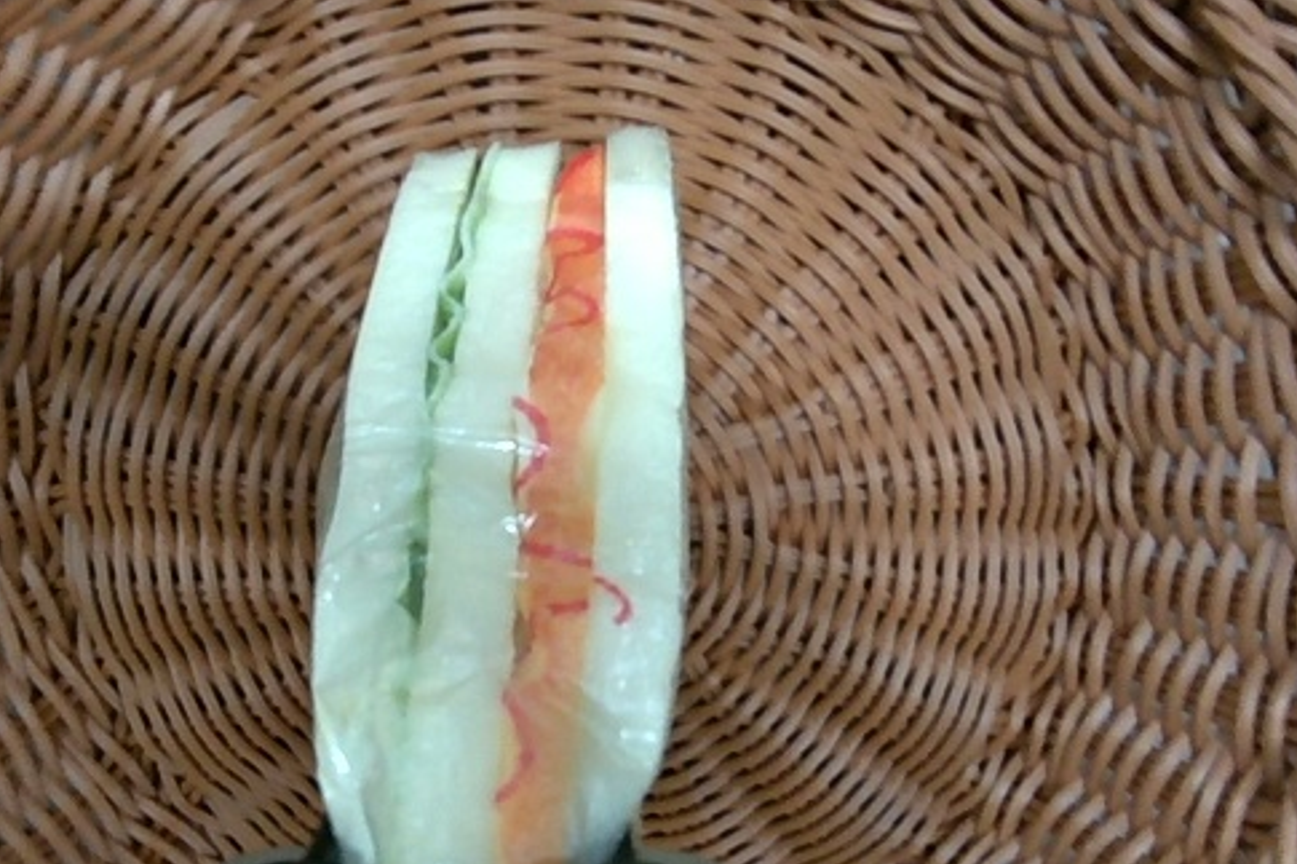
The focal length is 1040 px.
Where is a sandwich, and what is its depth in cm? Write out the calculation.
Position in the image: (496, 595)
Edge pixels: (314, 615), (683, 615)
Size in pixels = 683 - 314 = 369 px
Physical size: about 4.8 cm
Depth = focal length * physical size / size in pixels = 1040 * 4.8 / 369 = 13.5 cm
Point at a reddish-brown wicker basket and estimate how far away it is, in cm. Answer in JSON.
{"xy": [1044, 354], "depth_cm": 20.6}
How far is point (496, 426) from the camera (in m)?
0.142
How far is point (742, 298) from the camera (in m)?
0.204
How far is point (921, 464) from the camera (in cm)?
20.7
